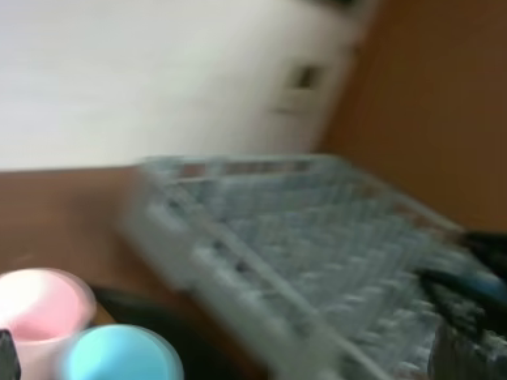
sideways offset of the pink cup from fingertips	6 inches left
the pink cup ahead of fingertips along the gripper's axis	8 inches
